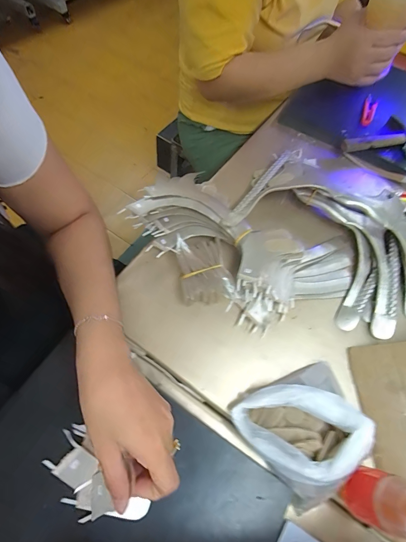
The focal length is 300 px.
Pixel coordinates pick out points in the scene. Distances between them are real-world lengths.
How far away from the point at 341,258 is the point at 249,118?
0.378 m

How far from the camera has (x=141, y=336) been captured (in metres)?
0.385

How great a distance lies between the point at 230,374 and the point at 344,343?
16.1cm

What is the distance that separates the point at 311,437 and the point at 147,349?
21.1cm

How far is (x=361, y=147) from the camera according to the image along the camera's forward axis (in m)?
0.534

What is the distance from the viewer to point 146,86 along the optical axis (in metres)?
1.796

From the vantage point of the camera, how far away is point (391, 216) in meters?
0.448

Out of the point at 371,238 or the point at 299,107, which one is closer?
the point at 371,238

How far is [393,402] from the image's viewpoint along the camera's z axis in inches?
14.01

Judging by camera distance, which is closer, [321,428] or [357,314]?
[321,428]

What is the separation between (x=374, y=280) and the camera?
0.434 metres

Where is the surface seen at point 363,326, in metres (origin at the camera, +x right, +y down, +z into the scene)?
(0.222, 0.077, 0.414)

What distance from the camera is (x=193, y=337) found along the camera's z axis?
15.34 inches

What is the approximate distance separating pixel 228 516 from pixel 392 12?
2.153 ft

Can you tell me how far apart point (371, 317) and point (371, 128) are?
0.379 meters

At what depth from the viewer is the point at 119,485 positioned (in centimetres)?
25.0

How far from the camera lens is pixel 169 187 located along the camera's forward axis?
460 millimetres

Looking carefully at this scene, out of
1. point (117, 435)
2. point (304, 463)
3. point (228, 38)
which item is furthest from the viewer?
point (228, 38)

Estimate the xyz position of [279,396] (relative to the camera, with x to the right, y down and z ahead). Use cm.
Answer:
(8.6, 14.0, 33.5)

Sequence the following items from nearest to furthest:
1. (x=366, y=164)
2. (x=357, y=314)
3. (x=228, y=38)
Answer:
(x=357, y=314), (x=228, y=38), (x=366, y=164)

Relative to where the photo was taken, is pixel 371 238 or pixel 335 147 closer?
pixel 371 238

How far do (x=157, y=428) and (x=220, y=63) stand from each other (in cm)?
57.1

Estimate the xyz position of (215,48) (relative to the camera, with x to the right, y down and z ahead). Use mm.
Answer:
(21, -381, 513)
